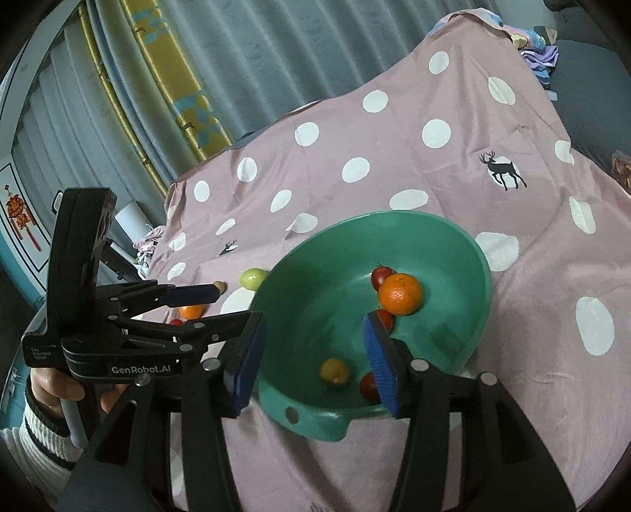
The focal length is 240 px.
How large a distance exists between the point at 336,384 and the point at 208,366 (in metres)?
0.149

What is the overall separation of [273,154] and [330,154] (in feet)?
0.559

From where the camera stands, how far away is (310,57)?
77.1 centimetres

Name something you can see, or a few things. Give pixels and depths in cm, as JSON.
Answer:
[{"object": "bowl", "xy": [470, 314], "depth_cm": 17.0}, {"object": "small yellow fruit", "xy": [333, 370], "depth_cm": 19.0}]

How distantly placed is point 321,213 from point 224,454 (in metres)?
0.445

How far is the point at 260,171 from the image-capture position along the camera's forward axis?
642 mm

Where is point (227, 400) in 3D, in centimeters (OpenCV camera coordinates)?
(-2.7, 4.4, 6.1)

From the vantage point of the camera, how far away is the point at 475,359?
6.27 inches

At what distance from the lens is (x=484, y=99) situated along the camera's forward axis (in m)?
0.312

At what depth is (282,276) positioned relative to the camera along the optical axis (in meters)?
0.256

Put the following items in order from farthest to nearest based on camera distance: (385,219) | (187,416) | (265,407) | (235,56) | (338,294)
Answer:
(235,56), (338,294), (385,219), (265,407), (187,416)

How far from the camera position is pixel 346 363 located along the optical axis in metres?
0.214

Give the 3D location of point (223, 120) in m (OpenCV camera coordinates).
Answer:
(-0.444, -0.646, 0.949)

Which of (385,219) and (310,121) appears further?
(310,121)

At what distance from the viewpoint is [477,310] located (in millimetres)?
150

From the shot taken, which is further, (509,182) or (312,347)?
(509,182)

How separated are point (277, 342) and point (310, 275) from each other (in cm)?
8.7

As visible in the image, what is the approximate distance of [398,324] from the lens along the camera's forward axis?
221 mm
